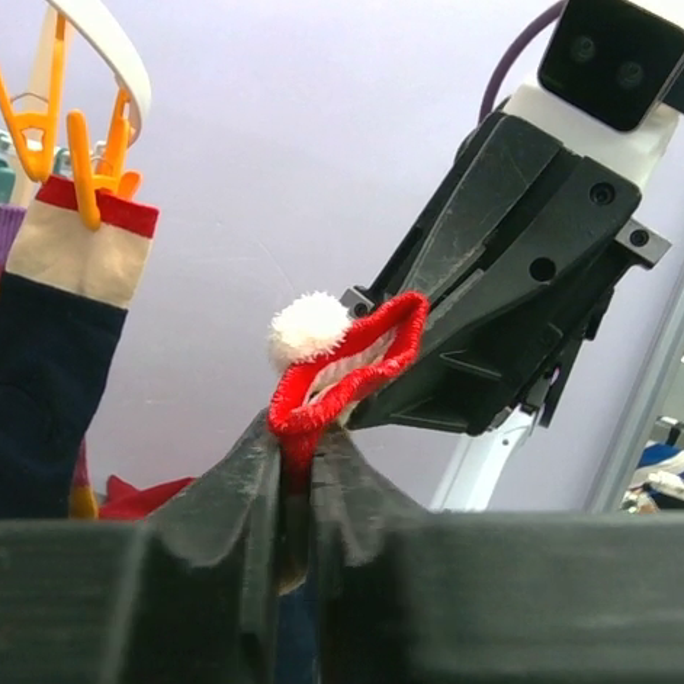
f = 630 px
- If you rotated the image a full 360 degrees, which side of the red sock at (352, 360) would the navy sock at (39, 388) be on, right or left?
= left
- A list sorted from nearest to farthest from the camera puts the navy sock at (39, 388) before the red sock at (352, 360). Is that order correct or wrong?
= wrong
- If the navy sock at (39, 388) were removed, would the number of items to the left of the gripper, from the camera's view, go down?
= yes
